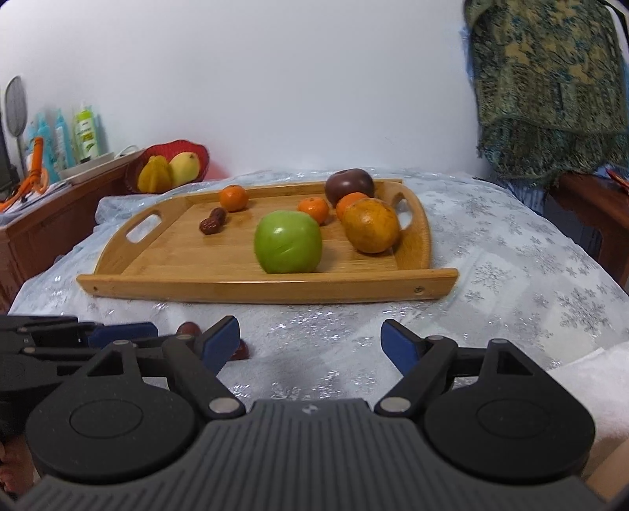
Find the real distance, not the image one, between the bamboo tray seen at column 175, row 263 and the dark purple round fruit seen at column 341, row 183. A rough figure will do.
22 centimetres

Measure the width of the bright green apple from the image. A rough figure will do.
6 centimetres

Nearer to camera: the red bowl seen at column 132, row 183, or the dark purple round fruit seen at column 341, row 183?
the dark purple round fruit

